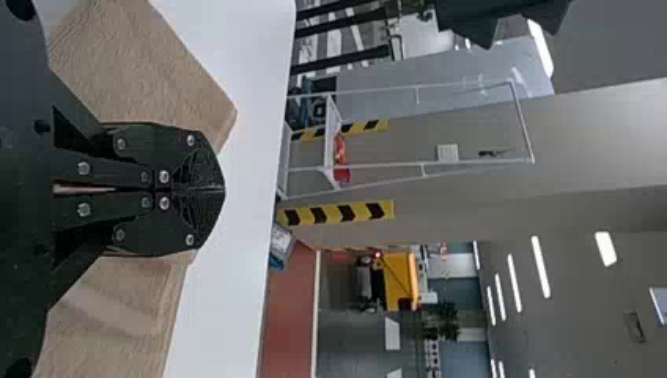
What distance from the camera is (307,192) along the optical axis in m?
2.289

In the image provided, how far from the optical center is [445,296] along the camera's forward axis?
13415 mm

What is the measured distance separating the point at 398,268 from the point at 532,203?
2.699m

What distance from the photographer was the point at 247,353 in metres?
0.412

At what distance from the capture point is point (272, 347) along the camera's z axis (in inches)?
87.72

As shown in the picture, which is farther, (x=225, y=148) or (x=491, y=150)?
(x=491, y=150)

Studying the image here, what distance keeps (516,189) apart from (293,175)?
1.404m

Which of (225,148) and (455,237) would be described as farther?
(455,237)

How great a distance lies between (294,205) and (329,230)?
0.334m

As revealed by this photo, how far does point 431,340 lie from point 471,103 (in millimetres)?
12807

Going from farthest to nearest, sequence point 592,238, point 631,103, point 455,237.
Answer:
point 592,238
point 455,237
point 631,103

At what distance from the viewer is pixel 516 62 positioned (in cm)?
232.6

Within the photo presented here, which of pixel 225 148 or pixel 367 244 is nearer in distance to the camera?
pixel 225 148

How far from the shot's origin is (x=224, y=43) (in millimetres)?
434

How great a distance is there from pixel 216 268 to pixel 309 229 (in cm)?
207.9

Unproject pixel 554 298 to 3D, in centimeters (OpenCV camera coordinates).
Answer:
(332.4, 170.7, 521.3)

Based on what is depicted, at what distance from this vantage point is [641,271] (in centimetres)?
289.0

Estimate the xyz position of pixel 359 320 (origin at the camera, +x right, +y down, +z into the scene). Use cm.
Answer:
(27.5, 175.5, 450.2)

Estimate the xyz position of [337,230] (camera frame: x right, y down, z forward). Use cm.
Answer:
(-0.9, 30.9, 245.1)

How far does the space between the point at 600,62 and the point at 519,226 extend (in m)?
2.347

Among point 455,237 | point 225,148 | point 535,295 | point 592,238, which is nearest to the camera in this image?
point 225,148

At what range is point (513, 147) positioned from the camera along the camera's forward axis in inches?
80.68

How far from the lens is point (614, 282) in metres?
3.357
